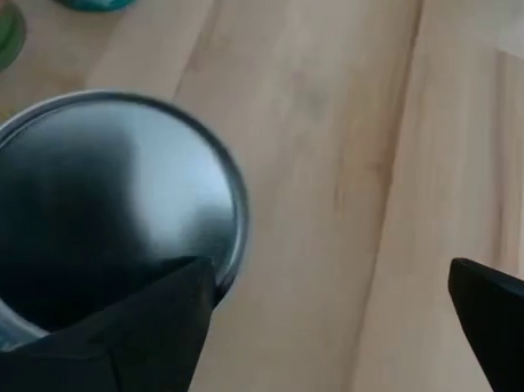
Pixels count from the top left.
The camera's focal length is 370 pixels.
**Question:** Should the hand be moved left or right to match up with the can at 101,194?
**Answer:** Left.

